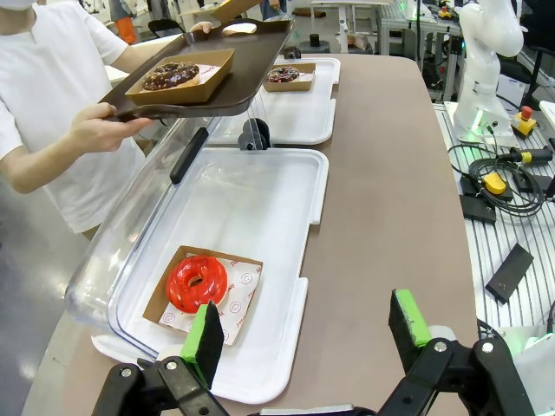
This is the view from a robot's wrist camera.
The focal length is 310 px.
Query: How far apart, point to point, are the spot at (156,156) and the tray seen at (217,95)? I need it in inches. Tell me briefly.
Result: roughly 5.3 inches
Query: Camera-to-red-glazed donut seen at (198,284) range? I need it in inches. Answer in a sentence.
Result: Its depth is about 16.8 inches.
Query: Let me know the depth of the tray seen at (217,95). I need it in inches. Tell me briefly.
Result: Maybe 17.4 inches.
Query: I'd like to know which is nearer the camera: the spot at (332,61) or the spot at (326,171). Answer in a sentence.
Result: That would be the spot at (326,171).
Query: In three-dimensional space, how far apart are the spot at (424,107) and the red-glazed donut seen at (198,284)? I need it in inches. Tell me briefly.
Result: 26.5 inches or so.
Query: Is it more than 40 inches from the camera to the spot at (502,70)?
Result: yes
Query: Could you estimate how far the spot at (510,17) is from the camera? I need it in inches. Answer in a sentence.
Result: The camera is 20.3 inches from the spot at (510,17).
